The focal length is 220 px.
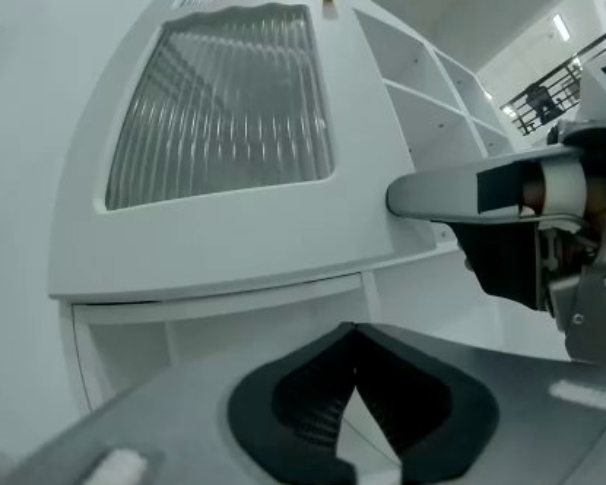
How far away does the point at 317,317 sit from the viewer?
41.6 cm

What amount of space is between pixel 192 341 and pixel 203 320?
0.04 metres

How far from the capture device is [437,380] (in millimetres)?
54

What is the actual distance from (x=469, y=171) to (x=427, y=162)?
56.5 centimetres

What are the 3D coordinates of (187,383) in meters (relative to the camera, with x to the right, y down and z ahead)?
(-0.204, 0.240, 0.342)

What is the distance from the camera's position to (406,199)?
11.1 cm

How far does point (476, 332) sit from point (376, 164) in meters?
0.74

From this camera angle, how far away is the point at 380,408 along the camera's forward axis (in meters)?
0.09

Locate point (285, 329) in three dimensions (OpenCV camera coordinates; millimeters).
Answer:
(-35, 161, 405)

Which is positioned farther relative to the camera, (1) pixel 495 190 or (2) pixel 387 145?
(2) pixel 387 145

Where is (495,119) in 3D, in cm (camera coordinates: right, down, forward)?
(64.1, -41.7, 49.6)

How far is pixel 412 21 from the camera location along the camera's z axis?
2.57 metres

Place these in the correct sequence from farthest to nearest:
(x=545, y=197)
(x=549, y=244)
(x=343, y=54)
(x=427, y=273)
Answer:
(x=427, y=273) → (x=343, y=54) → (x=549, y=244) → (x=545, y=197)

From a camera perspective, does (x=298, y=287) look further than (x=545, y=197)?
Yes

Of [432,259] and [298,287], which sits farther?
[432,259]

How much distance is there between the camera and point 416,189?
0.345 feet

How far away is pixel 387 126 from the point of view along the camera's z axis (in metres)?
0.14

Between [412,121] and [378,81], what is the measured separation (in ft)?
1.20

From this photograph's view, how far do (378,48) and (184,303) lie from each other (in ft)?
2.50

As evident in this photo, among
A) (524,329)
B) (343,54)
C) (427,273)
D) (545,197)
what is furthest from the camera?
(524,329)

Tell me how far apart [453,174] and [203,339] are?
0.42 m

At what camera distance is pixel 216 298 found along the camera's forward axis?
181 millimetres

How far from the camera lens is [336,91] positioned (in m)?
0.14
